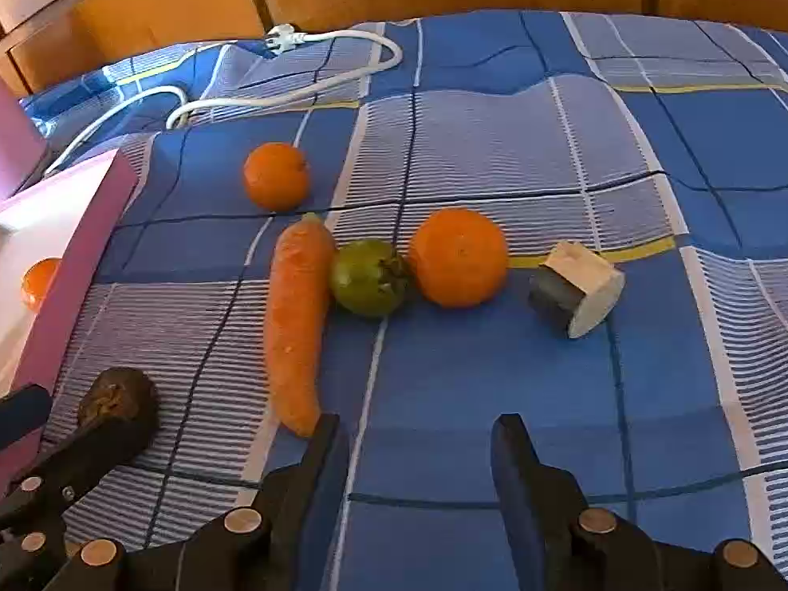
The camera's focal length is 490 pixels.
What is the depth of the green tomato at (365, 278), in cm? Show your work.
Physical span ≈ 3.2 cm
Opposite edges: (330, 278), (409, 278)
Span in the image = 409 - 330 = 79 px
Distance = focal length × physical span / span in the image = 490 × 3.2 / 79 = 19.8 cm
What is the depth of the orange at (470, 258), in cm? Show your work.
Physical span ≈ 3.8 cm
Opposite edges: (408, 258), (507, 258)
Span in the image = 507 - 408 = 99 px
Distance = focal length × physical span / span in the image = 490 × 3.8 / 99 = 18.8 cm
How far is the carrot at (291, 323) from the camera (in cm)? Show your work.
Physical span ≈ 2.4 cm
Opposite edges: (265, 322), (323, 326)
Span in the image = √((323 - 265)² + (326 - 322)²) = 58 px
Distance = focal length × physical span / span in the image = 490 × 2.4 / 58 = 20.3 cm
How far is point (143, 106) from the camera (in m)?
0.415
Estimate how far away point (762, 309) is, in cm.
16.9
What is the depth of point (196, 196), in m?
0.293
